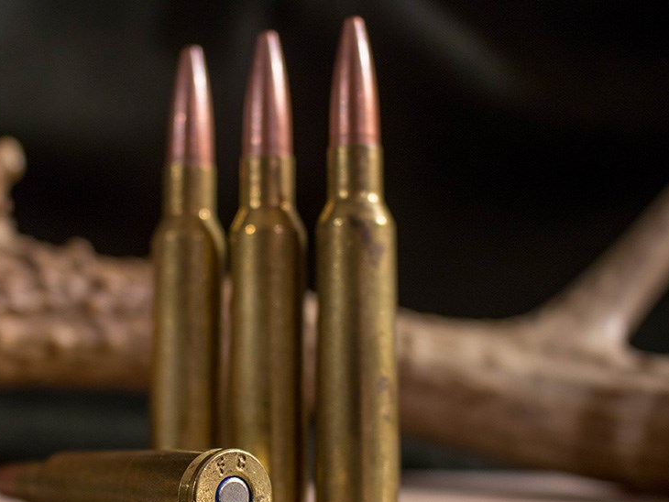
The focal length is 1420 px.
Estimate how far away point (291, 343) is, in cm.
21.6
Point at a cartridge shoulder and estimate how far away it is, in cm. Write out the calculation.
Position in the image: (356, 212)
Endpoints: (320, 213), (390, 213)
Apparent size = 390 − 320 = 70 px
Real size ≈ 1.1 cm
Depth = focal length × real size / apparent size = 1420 × 1.1 / 70 = 22.3 cm
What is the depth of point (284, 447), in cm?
21.3
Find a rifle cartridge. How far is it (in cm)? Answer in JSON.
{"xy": [356, 311], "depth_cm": 20.9}
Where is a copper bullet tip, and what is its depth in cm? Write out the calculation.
Position in the image: (354, 90)
Endpoints: (354, 17), (354, 144)
Apparent size = 144 − 17 = 127 px
Real size ≈ 1.9 cm
Depth = focal length × real size / apparent size = 1420 × 1.9 / 127 = 21.2 cm
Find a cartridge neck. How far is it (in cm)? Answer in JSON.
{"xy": [355, 172], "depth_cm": 21.5}
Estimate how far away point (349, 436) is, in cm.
20.6
